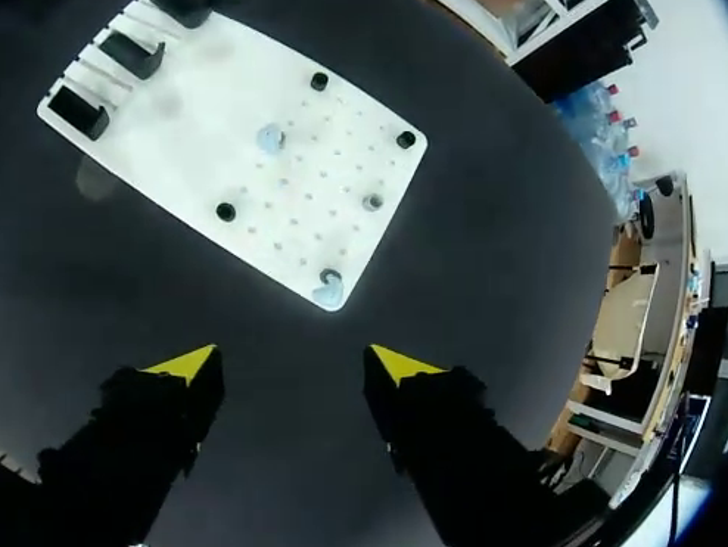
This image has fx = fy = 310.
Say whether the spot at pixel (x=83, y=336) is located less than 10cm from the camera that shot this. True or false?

false

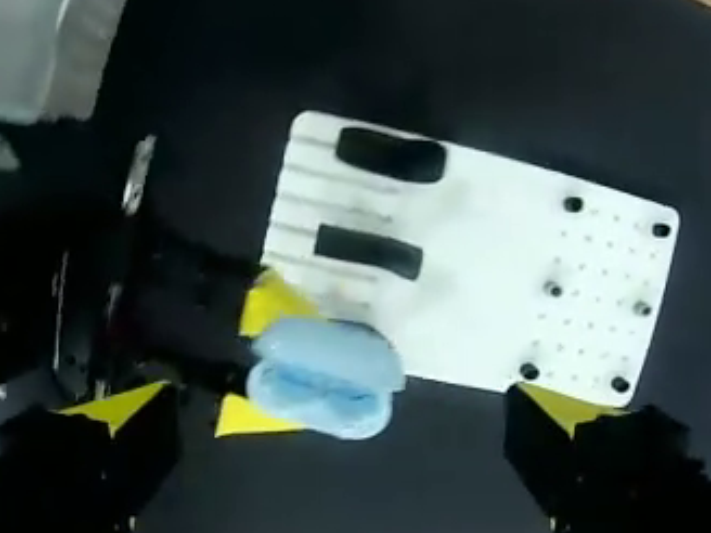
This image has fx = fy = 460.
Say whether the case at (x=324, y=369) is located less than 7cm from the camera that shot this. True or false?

false

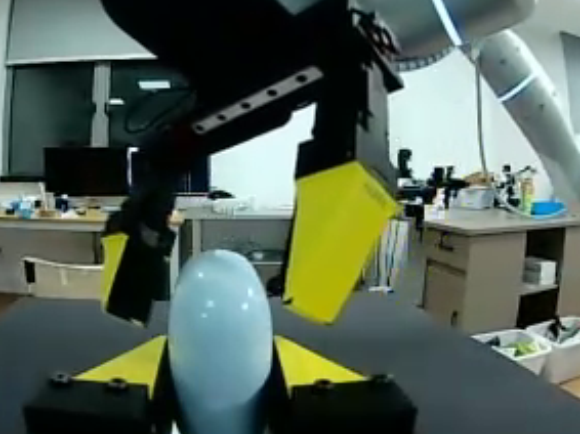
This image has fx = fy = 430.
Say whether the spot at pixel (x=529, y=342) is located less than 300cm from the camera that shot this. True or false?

true

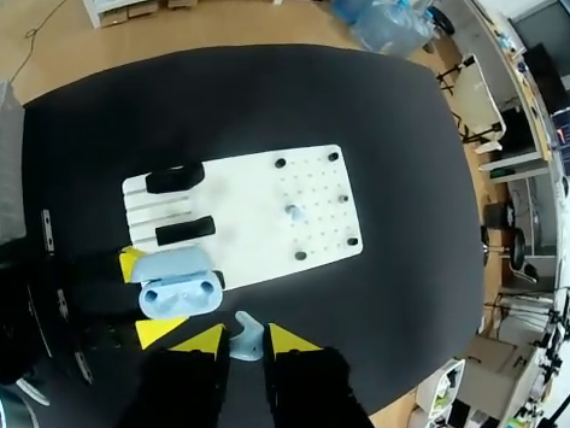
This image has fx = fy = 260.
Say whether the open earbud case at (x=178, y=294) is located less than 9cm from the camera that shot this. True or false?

false

